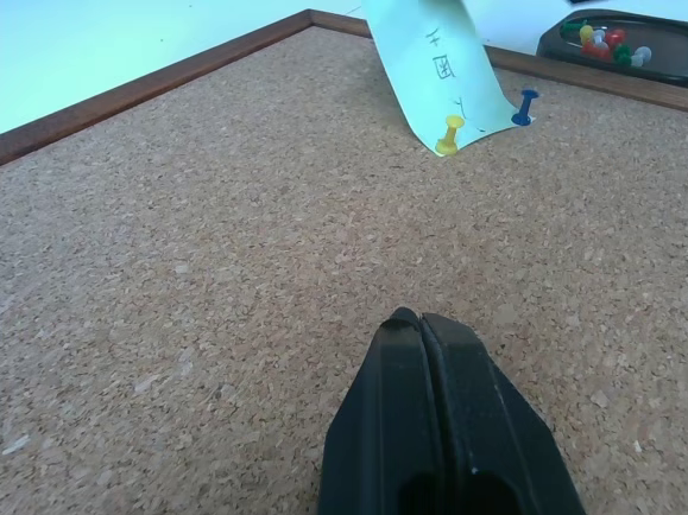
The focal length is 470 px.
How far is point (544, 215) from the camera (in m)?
0.14
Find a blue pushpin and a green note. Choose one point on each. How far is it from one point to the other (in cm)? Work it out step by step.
Blue pushpin: pixel (521, 118), depth ≈ 18.5 cm
Green note: pixel (434, 58), depth ≈ 18.7 cm
Difference in the image plane ≈ 4.2 cm
Depth difference = 18.7 - 18.5 = 0.2 cm
Distance = sqrt(difference in the image plane^2 + depth difference^2) = sqrt(4.2^2 + 0.2^2) = 4.2 cm
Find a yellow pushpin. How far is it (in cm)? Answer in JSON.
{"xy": [445, 147], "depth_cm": 17.0}
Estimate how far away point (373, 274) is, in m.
0.13
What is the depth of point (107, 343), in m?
0.11
